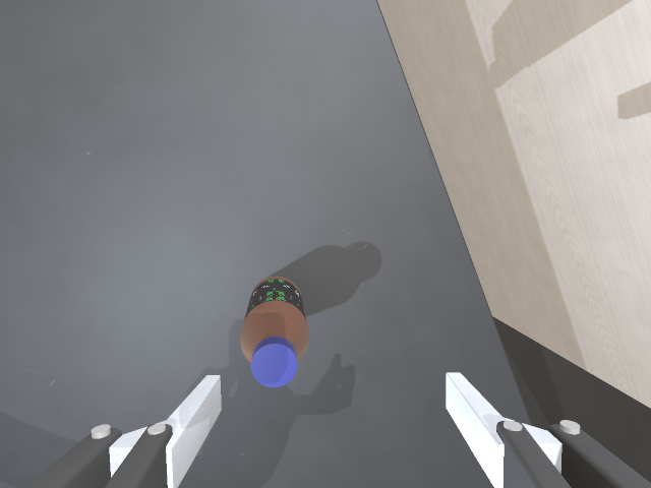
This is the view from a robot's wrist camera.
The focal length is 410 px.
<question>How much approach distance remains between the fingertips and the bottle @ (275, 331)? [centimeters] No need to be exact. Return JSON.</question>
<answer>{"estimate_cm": 13}</answer>
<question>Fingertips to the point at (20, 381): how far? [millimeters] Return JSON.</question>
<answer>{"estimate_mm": 399}</answer>
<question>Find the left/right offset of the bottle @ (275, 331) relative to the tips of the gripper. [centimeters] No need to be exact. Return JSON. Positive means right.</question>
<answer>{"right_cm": -4}</answer>
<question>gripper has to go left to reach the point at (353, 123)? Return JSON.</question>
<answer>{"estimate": false}</answer>
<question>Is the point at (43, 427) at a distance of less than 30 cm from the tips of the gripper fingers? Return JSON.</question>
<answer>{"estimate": false}</answer>
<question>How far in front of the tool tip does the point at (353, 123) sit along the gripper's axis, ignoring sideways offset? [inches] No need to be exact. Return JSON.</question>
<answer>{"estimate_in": 10}</answer>
